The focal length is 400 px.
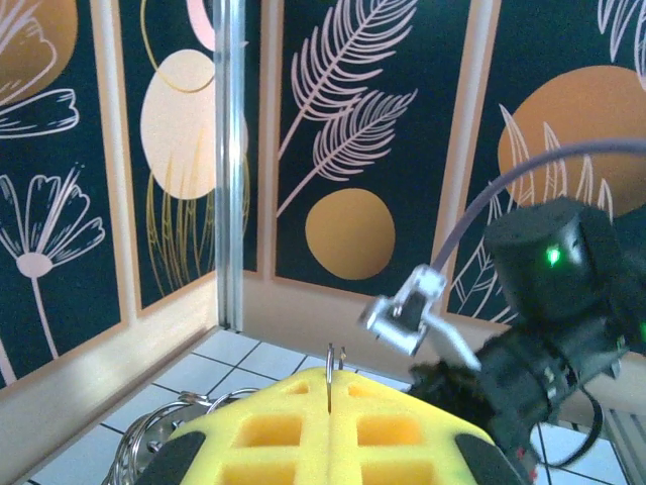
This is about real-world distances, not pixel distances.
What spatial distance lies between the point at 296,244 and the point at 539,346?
0.582 meters

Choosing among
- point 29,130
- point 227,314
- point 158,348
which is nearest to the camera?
point 29,130

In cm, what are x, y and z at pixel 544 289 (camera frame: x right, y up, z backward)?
(14.0, -2.8, -24.9)

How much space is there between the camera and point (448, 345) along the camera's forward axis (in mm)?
261

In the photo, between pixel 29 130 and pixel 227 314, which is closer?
pixel 29 130

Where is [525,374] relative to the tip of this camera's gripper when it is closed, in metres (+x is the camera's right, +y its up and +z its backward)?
(0.130, -0.049, -0.161)

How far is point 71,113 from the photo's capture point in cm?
48.2

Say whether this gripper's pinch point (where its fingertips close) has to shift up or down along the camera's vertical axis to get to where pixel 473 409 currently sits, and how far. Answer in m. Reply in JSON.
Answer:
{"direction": "down", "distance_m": 0.067}

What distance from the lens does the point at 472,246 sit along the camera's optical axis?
2.264ft

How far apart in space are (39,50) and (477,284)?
70.4 centimetres

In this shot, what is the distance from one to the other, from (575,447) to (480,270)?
29.5 cm

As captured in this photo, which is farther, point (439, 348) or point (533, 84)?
point (533, 84)

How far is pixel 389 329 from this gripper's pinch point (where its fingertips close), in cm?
17.8

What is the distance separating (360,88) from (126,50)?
0.361m

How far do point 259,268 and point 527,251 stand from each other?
26.11 inches

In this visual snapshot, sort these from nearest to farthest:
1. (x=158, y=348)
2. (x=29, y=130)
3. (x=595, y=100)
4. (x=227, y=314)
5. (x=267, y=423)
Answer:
(x=267, y=423), (x=29, y=130), (x=595, y=100), (x=158, y=348), (x=227, y=314)

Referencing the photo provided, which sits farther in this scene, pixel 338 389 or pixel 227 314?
pixel 227 314

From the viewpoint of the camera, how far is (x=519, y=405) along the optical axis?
24.9 cm

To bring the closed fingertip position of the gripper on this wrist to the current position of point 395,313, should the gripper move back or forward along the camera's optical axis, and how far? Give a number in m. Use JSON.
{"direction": "forward", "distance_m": 0.169}

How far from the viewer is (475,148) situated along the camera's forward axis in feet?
2.110

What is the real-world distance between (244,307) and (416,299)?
0.685 meters

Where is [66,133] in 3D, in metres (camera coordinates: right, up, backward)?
(-0.310, 0.135, -0.481)

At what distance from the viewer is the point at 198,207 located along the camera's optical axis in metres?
0.753

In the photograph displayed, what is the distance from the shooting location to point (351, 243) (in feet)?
2.507

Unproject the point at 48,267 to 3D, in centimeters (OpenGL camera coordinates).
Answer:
(-33.7, -2.8, -49.0)

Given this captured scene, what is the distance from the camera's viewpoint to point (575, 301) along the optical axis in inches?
9.81

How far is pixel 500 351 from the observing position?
271 mm
